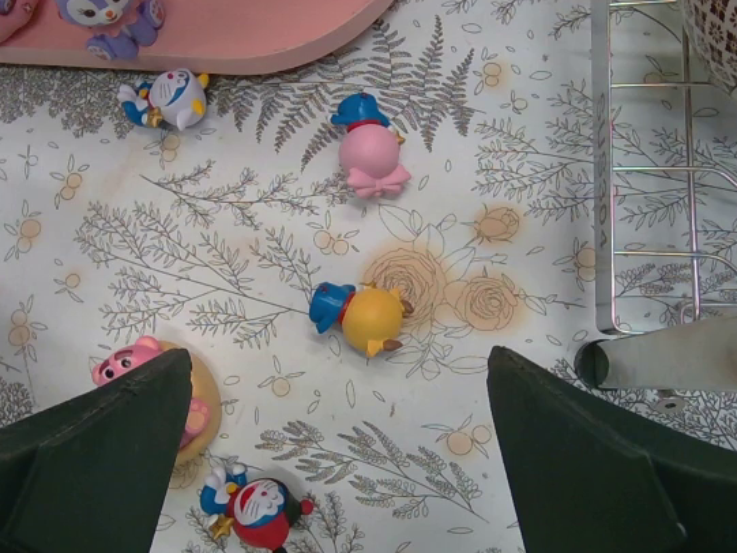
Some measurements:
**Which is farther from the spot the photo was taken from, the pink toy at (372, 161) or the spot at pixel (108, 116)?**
The spot at pixel (108, 116) is deeper.

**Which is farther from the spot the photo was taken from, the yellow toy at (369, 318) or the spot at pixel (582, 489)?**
The yellow toy at (369, 318) is deeper.

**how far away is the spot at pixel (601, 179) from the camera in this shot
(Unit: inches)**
Its depth is about 8.8 in.

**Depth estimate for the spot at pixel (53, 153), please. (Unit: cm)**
30.2 cm from the camera.

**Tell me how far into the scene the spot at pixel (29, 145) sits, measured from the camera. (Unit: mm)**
It's roughly 305 mm from the lens.

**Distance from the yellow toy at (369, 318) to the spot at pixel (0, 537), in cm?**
Somewhere around 18.0 cm.

